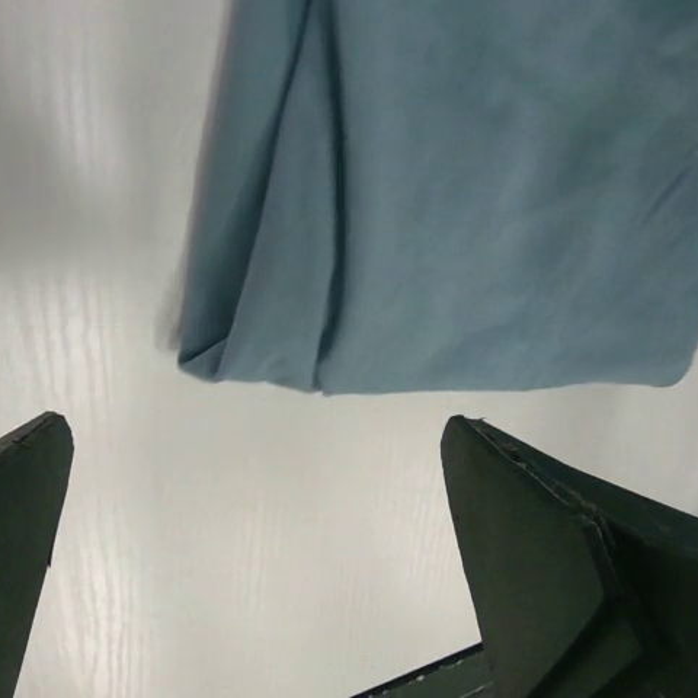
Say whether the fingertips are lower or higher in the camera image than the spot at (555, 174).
lower
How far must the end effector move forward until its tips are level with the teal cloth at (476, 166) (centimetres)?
about 14.0 cm
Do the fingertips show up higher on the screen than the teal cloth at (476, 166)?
no
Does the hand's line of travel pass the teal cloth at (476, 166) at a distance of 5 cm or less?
no
